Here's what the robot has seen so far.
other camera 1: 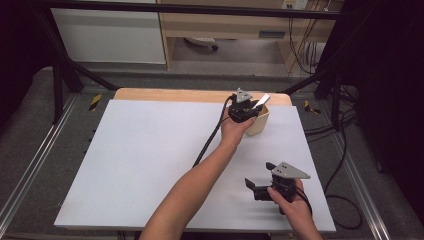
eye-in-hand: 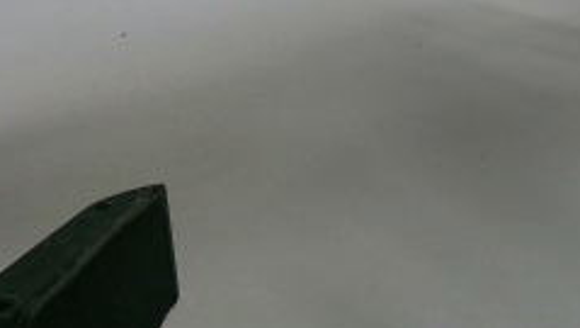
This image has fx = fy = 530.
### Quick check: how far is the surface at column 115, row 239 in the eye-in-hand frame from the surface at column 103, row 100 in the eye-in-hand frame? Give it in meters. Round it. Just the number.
0.20

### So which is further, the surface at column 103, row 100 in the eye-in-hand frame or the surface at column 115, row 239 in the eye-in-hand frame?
surface at column 103, row 100 in the eye-in-hand frame

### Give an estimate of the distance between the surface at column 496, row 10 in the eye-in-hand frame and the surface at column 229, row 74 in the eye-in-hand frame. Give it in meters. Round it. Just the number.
0.14

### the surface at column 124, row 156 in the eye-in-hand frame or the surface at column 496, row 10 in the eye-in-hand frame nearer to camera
surface at column 124, row 156 in the eye-in-hand frame

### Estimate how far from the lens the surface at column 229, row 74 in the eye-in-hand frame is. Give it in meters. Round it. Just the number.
0.27

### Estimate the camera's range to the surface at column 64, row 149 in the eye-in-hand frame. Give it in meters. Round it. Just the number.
0.24

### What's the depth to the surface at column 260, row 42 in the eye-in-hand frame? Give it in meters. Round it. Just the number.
0.28

